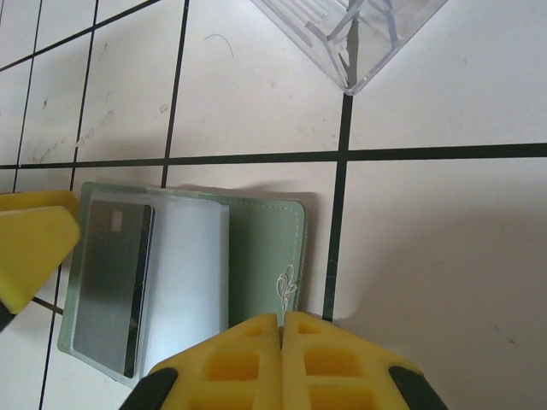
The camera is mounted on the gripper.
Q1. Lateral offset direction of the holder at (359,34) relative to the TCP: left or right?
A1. right

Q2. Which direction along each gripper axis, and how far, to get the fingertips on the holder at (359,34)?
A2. 1.2 in to the right; 2.9 in up; 2.9 in forward

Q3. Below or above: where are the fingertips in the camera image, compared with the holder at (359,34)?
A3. below

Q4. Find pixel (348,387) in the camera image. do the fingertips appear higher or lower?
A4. higher

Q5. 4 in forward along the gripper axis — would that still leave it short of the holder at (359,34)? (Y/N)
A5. N

